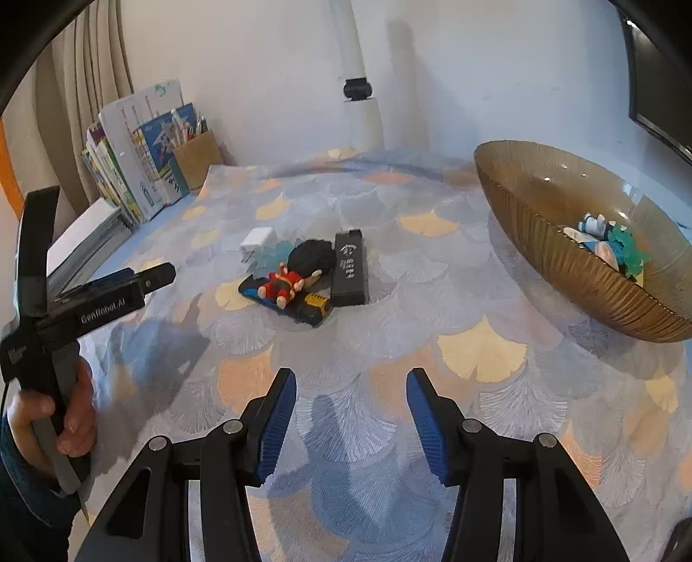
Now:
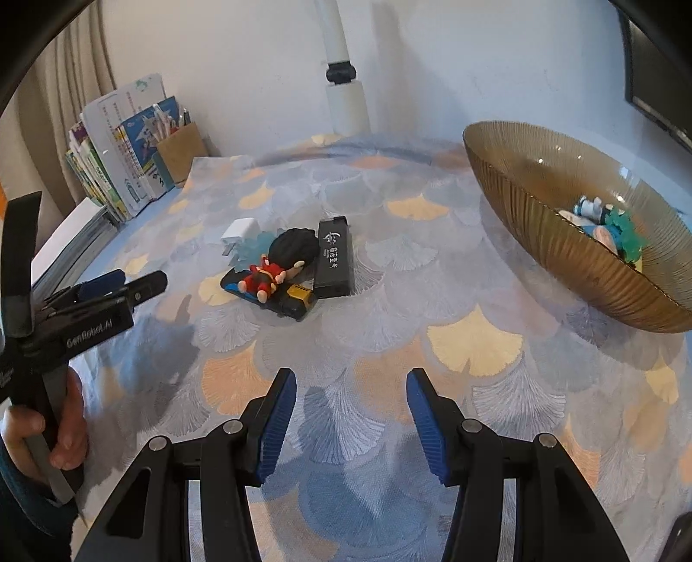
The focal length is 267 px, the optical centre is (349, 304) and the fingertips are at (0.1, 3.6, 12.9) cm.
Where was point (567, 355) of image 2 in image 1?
[570, 364]
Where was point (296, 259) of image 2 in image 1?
[315, 268]
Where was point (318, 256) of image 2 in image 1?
[335, 266]
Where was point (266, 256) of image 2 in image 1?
[285, 264]
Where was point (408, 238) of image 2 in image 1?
[420, 252]
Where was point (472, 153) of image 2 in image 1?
[482, 172]
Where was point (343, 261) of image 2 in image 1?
[359, 272]
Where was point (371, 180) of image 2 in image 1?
[385, 196]
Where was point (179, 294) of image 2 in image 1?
[194, 297]
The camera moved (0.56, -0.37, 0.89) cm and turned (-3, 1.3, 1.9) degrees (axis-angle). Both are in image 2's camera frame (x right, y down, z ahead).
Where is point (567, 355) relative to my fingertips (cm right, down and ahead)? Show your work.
In image 1: (570, 364)
Lens distortion: too large to triangulate
Estimated depth ≈ 11.8 cm
Right of the camera ≈ 13.1 cm
Down from the camera ≈ 3.0 cm
From the fingertips = (right, down, depth) - fingertips = (13.1, 3.0, 11.8) - (0.1, 3.6, 12.9) = (13.0, -0.6, -1.1) cm
Between the fingers? no
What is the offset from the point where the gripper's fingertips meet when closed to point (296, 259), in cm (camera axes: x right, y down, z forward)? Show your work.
In image 1: (315, 268)
Lens distortion: small
Without the rotation = (315, 268) rotated by (3, -1.3, -1.9) degrees = (307, 255)
Parallax in x = 307 - 296 = 11 px
Pixels from centre = 307 - 349 = -42 px
Depth = (focal length * move right - pixels from centre * move ahead) / parallax = (267 * 0.56 - (-42) * 0.89) / 11 = (149.52 - (-37.38)) / 11 = 186.9 / 11 = 17.0 cm
Right of the camera = (x - centre x) * depth / focal length = (296 - 349) * 17.0 / 267 = -3.4 cm
Down from the camera = (y - centre y) * depth / focal length = (259 - 304) * 17.0 / 267 = -2.9 cm
From the fingertips = (right, down, depth) - fingertips = (-3.4, -2.9, 17.0) - (0.1, 3.6, 12.9) = (-3.5, -6.5, 4.1) cm
Between the fingers? no
